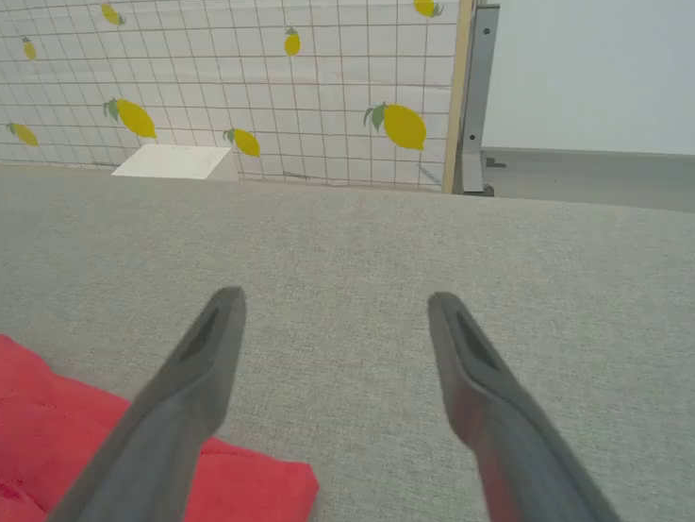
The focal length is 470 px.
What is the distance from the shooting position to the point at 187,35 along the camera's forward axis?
878 millimetres

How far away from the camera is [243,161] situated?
41.35 inches

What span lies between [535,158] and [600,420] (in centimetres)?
97.4

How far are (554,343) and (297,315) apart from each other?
6.39 inches

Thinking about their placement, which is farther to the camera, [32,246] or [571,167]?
[571,167]

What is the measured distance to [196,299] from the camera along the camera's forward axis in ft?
1.077

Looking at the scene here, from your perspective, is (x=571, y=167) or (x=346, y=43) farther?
(x=571, y=167)

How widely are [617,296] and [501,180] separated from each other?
866 millimetres

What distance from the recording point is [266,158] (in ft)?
3.380

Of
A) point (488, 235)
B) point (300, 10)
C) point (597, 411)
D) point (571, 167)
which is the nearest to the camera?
point (597, 411)

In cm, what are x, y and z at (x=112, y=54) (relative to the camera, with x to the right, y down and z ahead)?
(-49.0, -43.2, 93.5)

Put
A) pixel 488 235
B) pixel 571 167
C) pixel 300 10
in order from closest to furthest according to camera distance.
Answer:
pixel 488 235
pixel 300 10
pixel 571 167

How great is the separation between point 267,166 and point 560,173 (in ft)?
2.263

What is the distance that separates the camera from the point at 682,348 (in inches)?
11.39

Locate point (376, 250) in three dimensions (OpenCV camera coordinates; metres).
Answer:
(0.023, -0.008, 0.368)

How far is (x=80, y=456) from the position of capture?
21.0 centimetres

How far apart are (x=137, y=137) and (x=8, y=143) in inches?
16.22

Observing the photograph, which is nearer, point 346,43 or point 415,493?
point 415,493

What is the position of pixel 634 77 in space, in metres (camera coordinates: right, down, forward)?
(0.580, -0.371, 0.960)

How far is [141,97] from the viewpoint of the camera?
99.0cm

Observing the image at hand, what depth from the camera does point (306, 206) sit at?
1.414ft

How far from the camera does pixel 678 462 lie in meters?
0.236

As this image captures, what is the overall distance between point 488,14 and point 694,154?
0.556 metres
